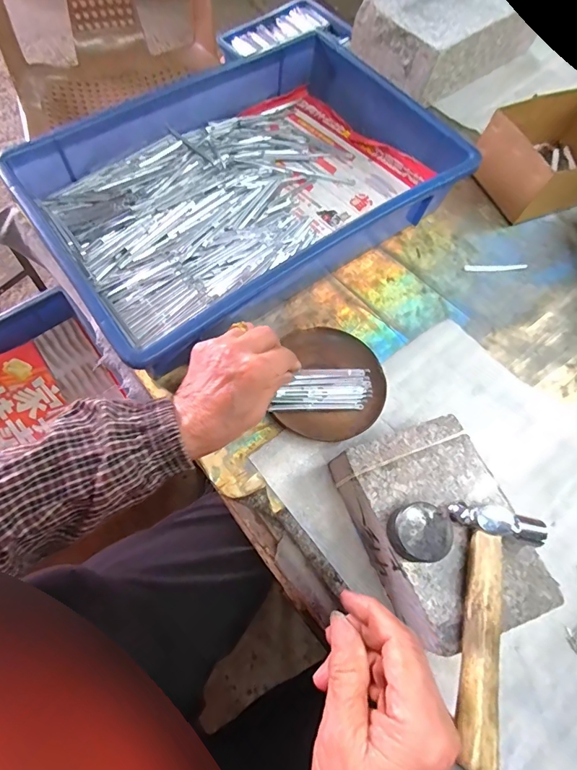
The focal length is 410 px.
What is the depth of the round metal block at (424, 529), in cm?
28.4
